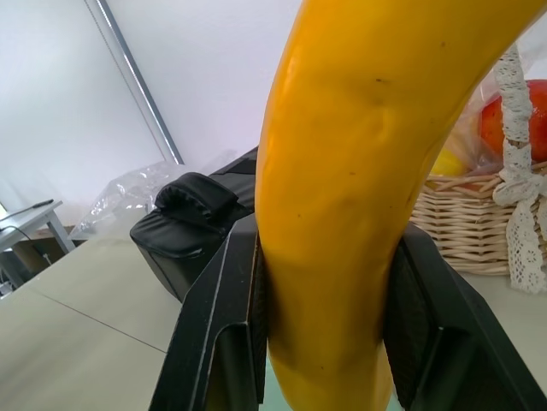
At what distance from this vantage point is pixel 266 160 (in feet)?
0.206

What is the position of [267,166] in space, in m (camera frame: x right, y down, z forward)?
(0.000, -0.007, 0.063)

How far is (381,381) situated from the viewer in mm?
83

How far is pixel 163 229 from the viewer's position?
1.412 feet

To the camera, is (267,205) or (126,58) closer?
(267,205)

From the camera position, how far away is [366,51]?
5.3cm

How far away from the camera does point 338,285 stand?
66 millimetres

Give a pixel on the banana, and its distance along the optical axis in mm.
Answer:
[358, 171], 57 mm

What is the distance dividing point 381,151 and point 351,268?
0.075 ft

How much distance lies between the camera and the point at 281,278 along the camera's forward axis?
0.225ft

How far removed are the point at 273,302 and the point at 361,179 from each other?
0.033 meters

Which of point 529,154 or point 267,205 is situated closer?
point 267,205

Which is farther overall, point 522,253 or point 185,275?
point 185,275

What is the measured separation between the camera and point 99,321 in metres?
0.493

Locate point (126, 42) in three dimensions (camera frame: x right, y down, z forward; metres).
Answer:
(-0.420, -0.477, 0.980)

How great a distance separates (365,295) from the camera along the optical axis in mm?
69

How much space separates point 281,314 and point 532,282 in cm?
31.0

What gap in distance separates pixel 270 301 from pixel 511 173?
27.4 cm
